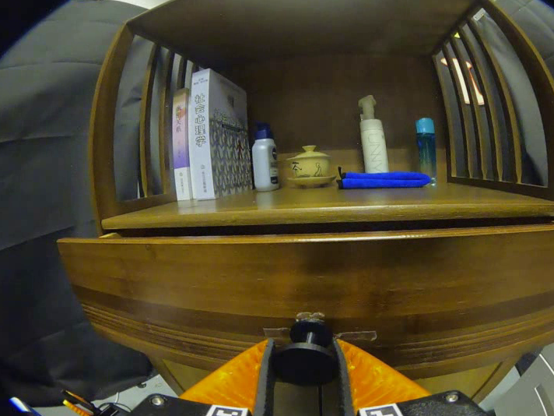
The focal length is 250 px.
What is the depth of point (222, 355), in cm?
18.0
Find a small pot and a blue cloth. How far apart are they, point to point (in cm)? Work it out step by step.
Small pot: at (306, 164), depth ≈ 40.6 cm
Blue cloth: at (393, 180), depth ≈ 35.1 cm
Gap in the image plane ≈ 13.2 cm
Depth gap = 40.6 − 35.1 = 5.5 cm
Straight-line distance = √(gap in the image plane² + depth gap²) = √(13.2² + 5.5²) = 14.3 cm
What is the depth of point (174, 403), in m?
0.064
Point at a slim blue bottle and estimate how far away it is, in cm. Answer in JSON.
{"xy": [424, 125], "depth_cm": 37.3}
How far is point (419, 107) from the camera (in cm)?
44.6
